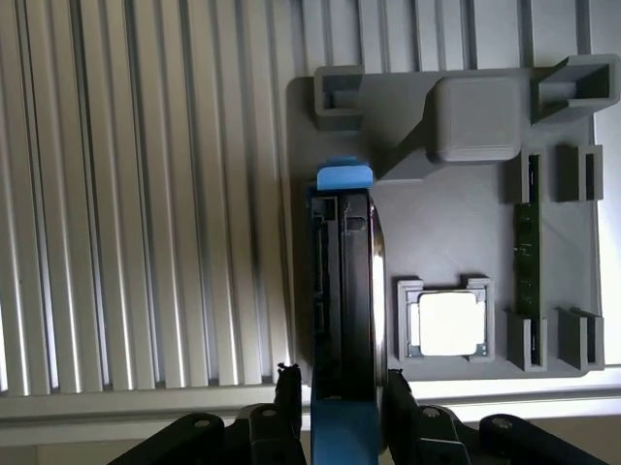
How far off is the disk located at (344, 281) from whoever took this picture, in metres? Round it. -> 0.12 metres
How far off is the memory stick located at (527, 252) from whoever took this picture, in metres? Round it. -> 0.25 metres
How far off is the square silver processor chip located at (448, 323) from whoever took this picture, in metres? Round it. -> 0.25 metres
How far off is pixel (375, 347) from whoever took this picture, in metres? Round it. -> 0.12 metres
How far off is pixel (426, 433) from whoever took this picture, in metres? Round it. -> 0.09 metres
